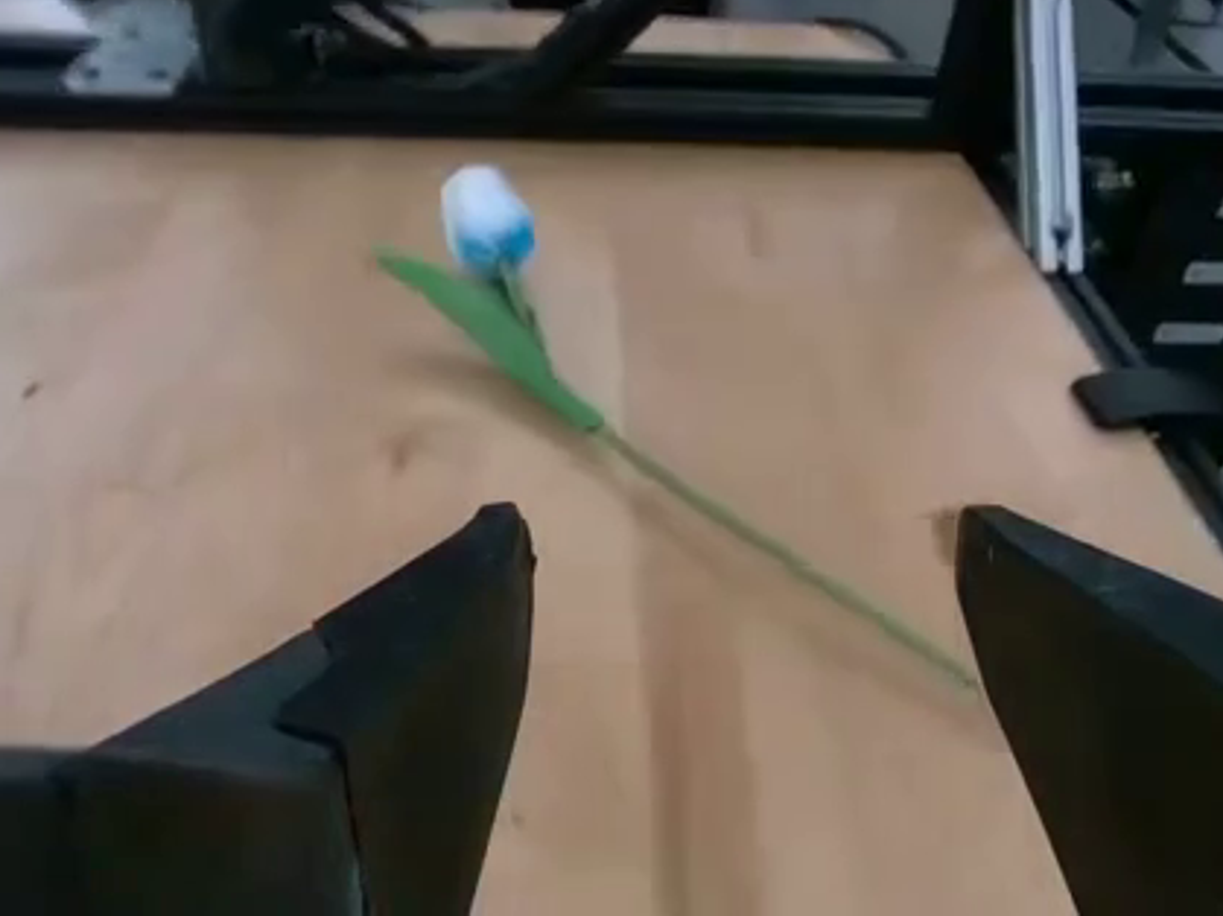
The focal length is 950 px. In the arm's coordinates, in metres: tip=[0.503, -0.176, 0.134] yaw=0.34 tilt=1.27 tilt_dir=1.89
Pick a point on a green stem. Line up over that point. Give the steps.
Green stem: pixel (713, 509)
Going straight down, the gripper lands: below the image
Gap right in the image ~ 0.017 m
Gap up in the image ~ 0.138 m
Image right, in the arm's axes = (cos(yaw), sin(yaw)) = (cos(0.34), sin(0.34)) = (0.943, 0.333)
Image up, in the arm's axes = (-sin(yaw), cos(yaw)) = (-0.333, 0.943)
Move = gap right * image right + gap up * image up = 0.017 * (0.943, 0.333) + 0.138 * (-0.333, 0.943) = (-0.030, 0.136) m
Goal = tip + move = (0.503, -0.176) + (-0.030, 0.136) = (0.473, -0.040) m
Distance to move = sqrt((-0.030)**2 + 0.136**2) = 0.139 m
Already lined up (within 0.02 m)? 0.139 >= 0.02, so no
